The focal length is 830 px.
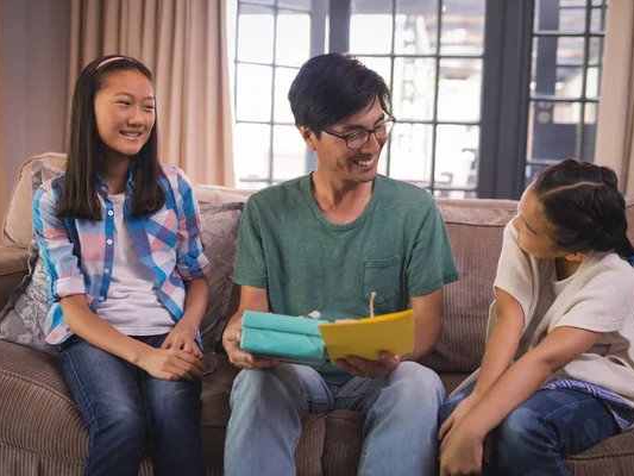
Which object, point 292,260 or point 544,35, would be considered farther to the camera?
point 544,35

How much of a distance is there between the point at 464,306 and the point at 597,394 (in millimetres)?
579

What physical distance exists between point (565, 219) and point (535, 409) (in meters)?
0.38

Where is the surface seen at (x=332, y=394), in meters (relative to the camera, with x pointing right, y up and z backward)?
(0.03, -0.34, -1.81)

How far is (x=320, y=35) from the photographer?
4.22 meters

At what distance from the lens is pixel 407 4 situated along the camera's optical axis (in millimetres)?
4149

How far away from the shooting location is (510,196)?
4.05m

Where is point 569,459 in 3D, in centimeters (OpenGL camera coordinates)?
(49, -43, -160)

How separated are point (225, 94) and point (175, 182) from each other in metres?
1.89

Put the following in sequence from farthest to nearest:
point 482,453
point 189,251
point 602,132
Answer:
point 602,132 → point 189,251 → point 482,453

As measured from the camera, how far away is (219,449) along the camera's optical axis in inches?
70.0

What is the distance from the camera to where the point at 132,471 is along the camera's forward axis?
1.67 metres

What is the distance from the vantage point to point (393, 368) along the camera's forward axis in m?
1.62

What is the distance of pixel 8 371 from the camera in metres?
1.84

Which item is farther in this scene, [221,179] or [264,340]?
[221,179]

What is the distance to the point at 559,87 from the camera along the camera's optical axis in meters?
4.18

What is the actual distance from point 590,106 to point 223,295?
2.62m

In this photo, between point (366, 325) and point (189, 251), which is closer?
point (366, 325)

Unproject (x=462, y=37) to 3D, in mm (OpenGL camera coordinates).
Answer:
(721, 995, -4109)

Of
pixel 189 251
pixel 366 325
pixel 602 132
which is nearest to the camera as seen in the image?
pixel 366 325

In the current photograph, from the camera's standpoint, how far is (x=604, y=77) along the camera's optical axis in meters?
3.66

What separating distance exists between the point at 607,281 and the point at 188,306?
974mm

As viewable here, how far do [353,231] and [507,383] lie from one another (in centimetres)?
47
